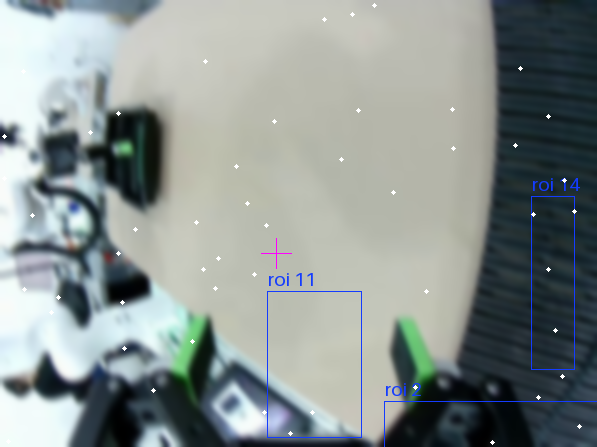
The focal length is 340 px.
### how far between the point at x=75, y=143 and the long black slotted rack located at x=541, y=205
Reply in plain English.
~71.3 cm

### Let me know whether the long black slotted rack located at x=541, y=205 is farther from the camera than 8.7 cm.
yes

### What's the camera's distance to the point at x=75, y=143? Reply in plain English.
It's about 53.5 cm away.

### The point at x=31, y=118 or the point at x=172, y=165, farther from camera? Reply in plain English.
The point at x=31, y=118 is more distant.

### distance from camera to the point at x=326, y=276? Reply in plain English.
The point at x=326, y=276 sits about 34.2 cm away.

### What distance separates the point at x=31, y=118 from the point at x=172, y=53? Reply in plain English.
Just about 298.9 cm.

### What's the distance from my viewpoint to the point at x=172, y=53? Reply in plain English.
Close to 50.5 cm.

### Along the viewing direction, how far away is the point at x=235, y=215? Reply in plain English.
It's about 43.0 cm away.

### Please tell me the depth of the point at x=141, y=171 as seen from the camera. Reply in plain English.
53.5 cm from the camera.

